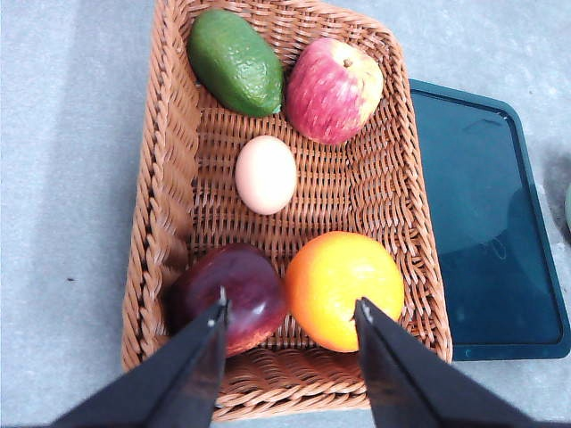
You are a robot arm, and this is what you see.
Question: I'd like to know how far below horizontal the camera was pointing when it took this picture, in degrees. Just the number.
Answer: 63

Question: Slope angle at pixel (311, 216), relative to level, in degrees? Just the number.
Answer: 6

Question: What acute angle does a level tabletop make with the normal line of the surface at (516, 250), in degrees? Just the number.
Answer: 89

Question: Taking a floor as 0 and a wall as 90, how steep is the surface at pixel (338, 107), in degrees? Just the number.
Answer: 62

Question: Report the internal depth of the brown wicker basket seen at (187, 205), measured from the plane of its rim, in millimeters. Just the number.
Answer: 56

